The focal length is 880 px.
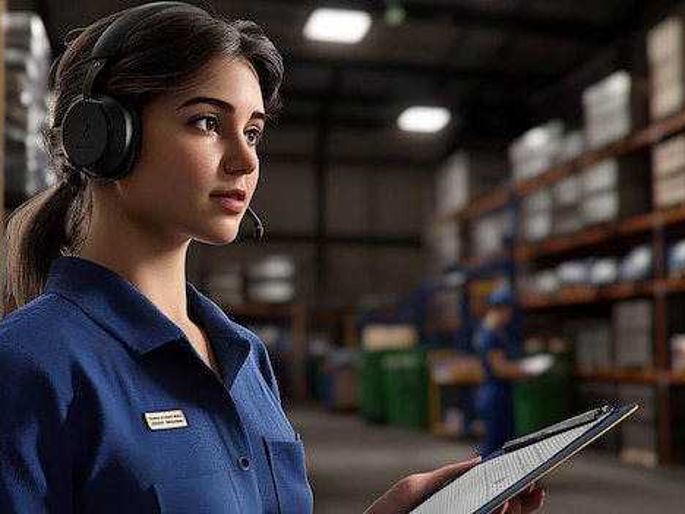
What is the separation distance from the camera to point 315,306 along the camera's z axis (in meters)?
19.2

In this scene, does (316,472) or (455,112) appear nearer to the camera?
(316,472)

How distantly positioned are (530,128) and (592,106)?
7.54 m

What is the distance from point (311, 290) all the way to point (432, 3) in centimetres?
799

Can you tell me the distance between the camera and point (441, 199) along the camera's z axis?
14.5 metres

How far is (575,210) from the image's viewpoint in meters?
10.2

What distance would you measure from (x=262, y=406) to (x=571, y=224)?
31.1ft

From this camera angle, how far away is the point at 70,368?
0.94m

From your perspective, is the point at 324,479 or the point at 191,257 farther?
the point at 191,257

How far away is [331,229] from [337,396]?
4.94m

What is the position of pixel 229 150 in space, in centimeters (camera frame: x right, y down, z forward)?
(-14, -13, 109)

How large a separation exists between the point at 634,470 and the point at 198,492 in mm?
8145

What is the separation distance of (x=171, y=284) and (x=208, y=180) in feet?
0.59

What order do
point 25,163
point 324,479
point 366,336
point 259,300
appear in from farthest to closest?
1. point 259,300
2. point 366,336
3. point 324,479
4. point 25,163

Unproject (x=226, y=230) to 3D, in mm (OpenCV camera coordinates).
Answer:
(-147, -33, 1107)

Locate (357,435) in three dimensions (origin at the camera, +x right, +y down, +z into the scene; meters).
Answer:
(0.20, 2.39, 11.78)

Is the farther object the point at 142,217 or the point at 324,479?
the point at 324,479

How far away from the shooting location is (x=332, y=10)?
1159cm

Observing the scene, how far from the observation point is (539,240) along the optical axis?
1098cm

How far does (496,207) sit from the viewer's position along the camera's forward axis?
12225mm

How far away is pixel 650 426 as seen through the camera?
888 cm

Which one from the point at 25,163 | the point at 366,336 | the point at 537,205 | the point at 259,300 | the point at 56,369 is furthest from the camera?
the point at 259,300

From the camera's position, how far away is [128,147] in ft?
3.45
